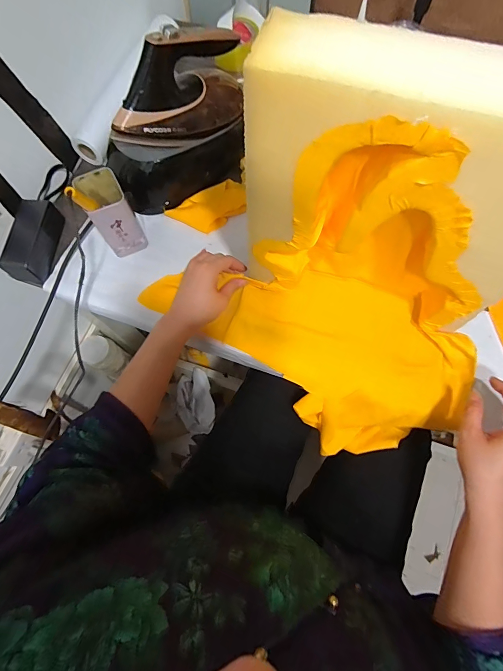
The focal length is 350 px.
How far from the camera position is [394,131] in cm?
25.1

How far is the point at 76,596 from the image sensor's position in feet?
0.787

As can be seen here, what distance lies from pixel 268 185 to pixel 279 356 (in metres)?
0.261

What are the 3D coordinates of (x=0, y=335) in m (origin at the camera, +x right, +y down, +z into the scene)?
(-0.460, 0.000, 0.633)

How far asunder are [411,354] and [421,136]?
317 millimetres

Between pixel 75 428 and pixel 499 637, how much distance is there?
50.5 centimetres

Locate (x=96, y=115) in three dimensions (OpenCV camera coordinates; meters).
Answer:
(-0.294, -0.418, 0.657)

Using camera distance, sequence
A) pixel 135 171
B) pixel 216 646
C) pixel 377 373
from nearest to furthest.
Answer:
pixel 216 646, pixel 377 373, pixel 135 171

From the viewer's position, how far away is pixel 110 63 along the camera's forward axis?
25.51 inches

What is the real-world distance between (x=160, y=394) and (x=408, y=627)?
379 millimetres

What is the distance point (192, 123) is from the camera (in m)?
0.549

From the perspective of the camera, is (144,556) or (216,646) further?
(144,556)

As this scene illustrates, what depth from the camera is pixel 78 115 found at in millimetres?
627

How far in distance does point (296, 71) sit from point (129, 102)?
0.367 meters

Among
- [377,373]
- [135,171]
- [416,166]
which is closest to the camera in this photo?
[416,166]

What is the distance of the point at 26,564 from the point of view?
0.256 meters

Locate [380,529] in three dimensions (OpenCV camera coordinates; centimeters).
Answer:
(19.1, 28.7, 51.2)

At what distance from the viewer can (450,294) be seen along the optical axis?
430 millimetres

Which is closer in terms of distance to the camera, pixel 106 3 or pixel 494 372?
pixel 494 372

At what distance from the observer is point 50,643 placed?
20.9 cm

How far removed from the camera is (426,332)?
0.490 meters

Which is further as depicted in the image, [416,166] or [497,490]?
[497,490]

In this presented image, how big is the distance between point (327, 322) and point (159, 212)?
0.356 meters
